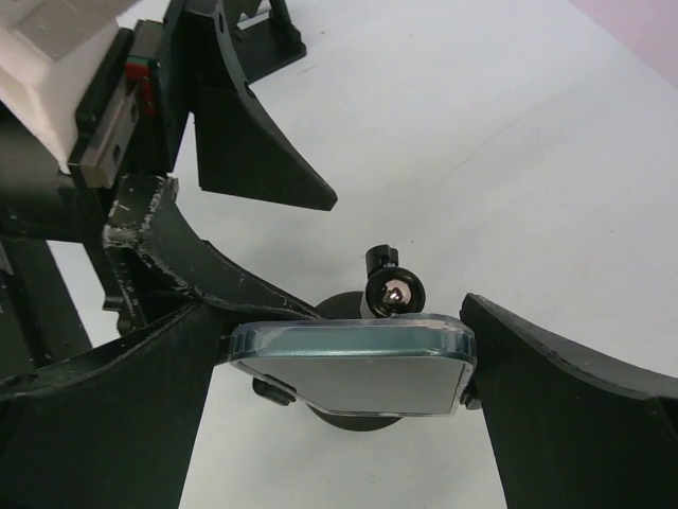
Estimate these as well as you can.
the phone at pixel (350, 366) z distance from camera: 12 centimetres
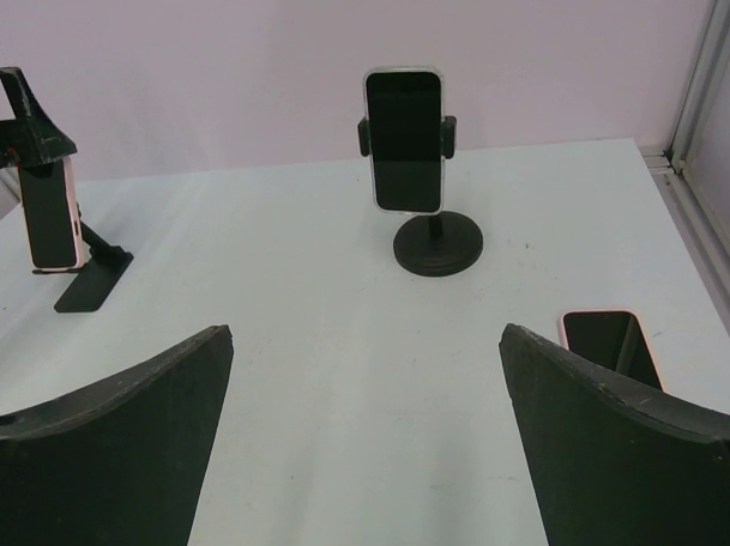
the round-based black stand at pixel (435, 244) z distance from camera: 57 centimetres
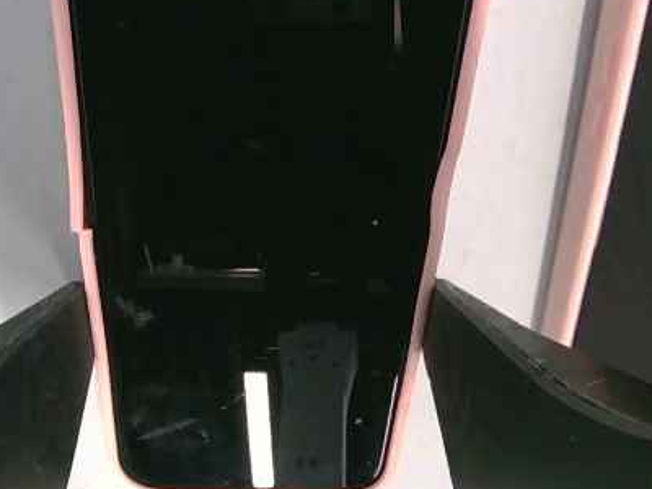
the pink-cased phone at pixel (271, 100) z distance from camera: 12 centimetres
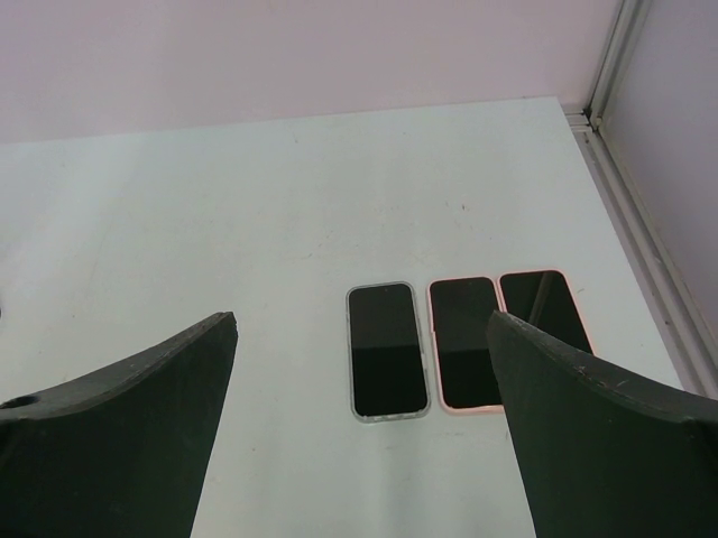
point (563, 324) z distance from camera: 44 centimetres
